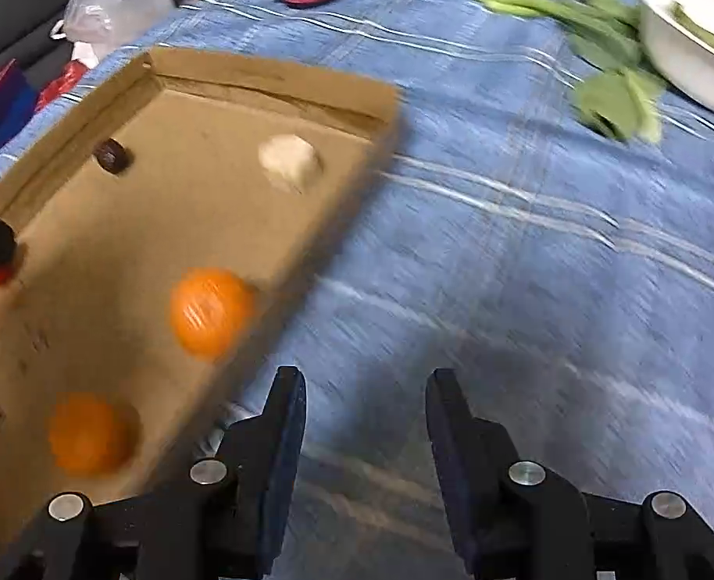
**I'd like the distance from the camera to the point at (x=382, y=36). Use cm. Digits only.**
32.7

**I'd like the distance from the camera to the point at (x=547, y=418). Use cm. Digits only.**
17.1

**I'd like the distance from the camera to the point at (x=12, y=272). Use cm. Digits only.**
23.7

**I'd like the distance from the camera to the point at (x=314, y=357). Use cm. Digits only.**
19.7

**I'd like the distance from the camera to the point at (x=105, y=327). Use cm. Digits only.**
21.0

**I'd like the distance from the camera to the point at (x=311, y=320). Use cm. Digits only.**
20.7

